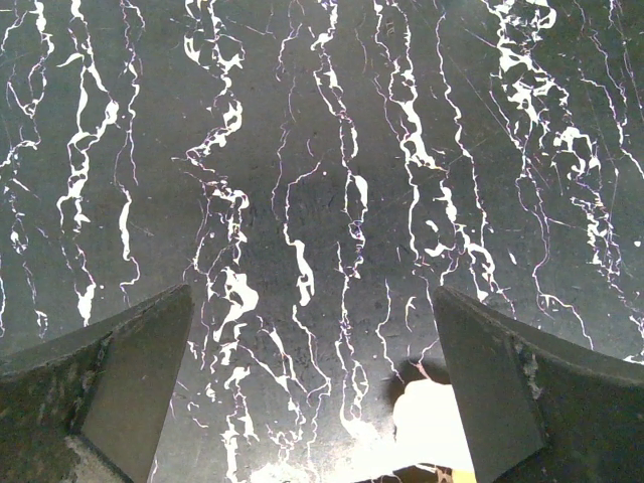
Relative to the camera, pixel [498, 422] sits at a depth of 0.10 m.
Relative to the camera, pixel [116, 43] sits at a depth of 0.35 m.
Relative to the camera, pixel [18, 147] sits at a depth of 0.34 m.
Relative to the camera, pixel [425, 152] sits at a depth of 0.33 m.
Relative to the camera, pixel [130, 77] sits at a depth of 0.34 m.
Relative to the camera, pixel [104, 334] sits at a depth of 0.09 m.
